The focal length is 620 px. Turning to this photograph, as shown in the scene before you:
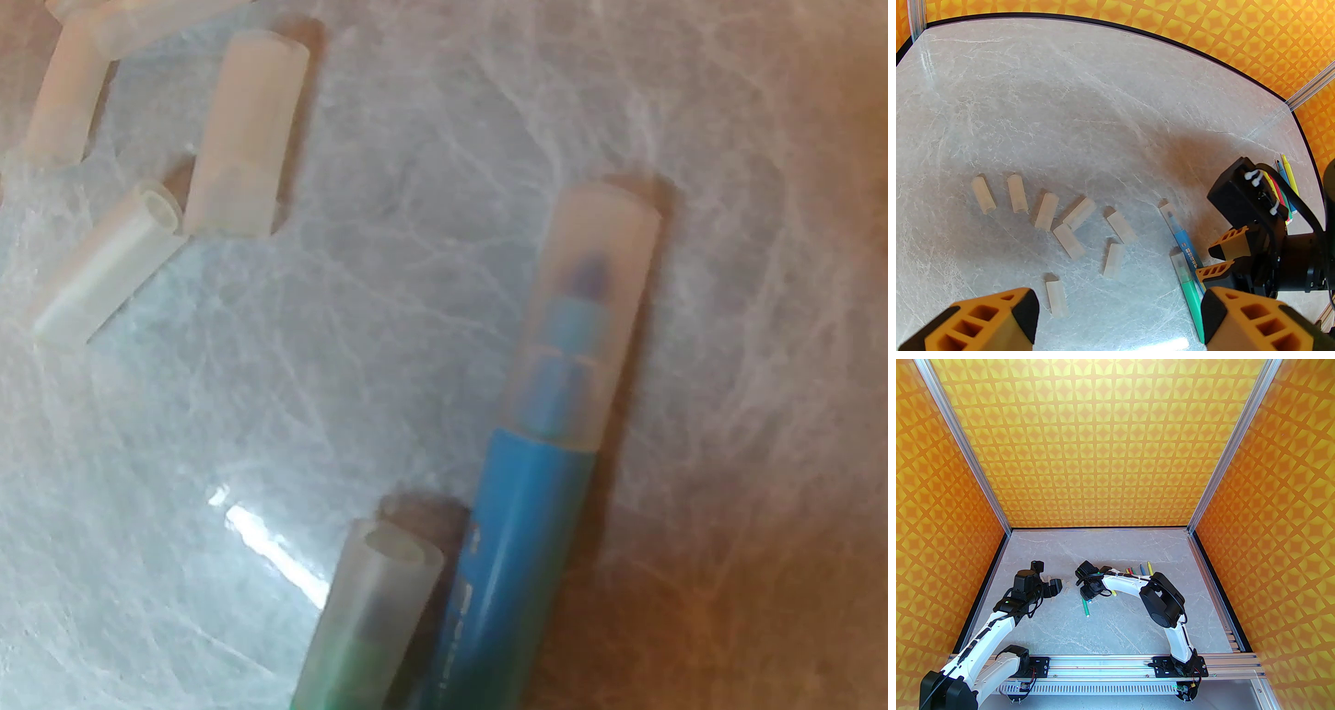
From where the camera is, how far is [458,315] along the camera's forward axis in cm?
9.8

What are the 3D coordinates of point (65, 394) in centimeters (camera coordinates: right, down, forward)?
(-8.3, 0.6, 11.4)

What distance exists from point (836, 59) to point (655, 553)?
9.6 centimetres

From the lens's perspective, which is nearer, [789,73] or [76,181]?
[789,73]

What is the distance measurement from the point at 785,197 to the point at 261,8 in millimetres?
106

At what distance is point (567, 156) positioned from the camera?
0.312ft

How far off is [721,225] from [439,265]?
46mm

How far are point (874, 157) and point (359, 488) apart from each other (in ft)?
0.35

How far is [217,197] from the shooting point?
0.10 metres

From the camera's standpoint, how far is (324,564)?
0.10 metres

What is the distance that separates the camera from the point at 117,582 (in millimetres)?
111

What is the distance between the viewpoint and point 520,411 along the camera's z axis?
0.09 metres

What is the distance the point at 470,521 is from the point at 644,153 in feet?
0.21

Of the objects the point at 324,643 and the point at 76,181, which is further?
the point at 76,181

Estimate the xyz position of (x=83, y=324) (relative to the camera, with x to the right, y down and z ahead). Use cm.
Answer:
(-7.4, -0.8, 11.0)

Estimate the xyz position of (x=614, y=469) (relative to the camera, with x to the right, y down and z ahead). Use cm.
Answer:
(2.6, 1.8, 9.2)

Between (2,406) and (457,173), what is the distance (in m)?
0.12

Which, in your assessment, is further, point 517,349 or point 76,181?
point 76,181

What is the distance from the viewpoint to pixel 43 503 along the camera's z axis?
4.55 inches

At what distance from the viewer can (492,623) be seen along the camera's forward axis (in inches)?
3.29

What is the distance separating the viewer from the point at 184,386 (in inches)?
4.23
